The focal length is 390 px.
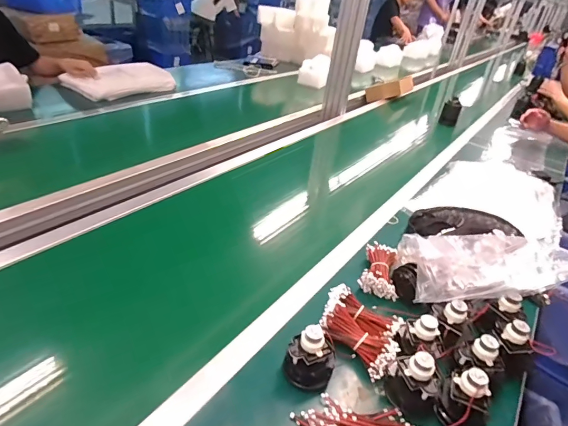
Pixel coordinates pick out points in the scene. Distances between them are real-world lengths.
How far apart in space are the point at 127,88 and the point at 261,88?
106.3 cm

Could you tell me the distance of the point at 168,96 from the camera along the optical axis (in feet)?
5.280

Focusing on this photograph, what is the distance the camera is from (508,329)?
0.584 meters

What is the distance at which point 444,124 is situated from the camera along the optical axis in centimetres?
174.0

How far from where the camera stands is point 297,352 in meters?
0.523

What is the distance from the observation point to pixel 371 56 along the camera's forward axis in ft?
8.806

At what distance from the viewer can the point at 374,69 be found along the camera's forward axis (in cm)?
259.1

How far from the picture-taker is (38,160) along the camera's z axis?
1242 millimetres

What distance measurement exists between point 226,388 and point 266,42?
2190 millimetres

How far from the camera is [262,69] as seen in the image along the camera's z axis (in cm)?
205.2

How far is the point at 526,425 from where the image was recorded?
1068 mm

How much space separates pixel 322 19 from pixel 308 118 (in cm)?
93.0

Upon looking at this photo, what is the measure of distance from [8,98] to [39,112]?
0.279 feet

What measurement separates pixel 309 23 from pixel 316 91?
482 mm

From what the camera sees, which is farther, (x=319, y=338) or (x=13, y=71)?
(x=13, y=71)

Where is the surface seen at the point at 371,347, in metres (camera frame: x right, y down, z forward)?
(0.129, 0.199, 0.572)

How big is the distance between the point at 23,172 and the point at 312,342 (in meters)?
1.081

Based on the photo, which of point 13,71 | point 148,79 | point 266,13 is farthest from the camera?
point 266,13

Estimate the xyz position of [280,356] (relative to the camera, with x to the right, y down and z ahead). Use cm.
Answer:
(-0.5, 21.2, 57.1)

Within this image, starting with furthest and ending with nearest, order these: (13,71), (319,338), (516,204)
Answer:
1. (13,71)
2. (516,204)
3. (319,338)

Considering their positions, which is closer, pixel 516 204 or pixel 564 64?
pixel 516 204

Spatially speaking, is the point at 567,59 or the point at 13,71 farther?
the point at 567,59

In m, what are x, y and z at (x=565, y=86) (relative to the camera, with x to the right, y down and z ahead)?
(1.679, -0.757, 2.305)
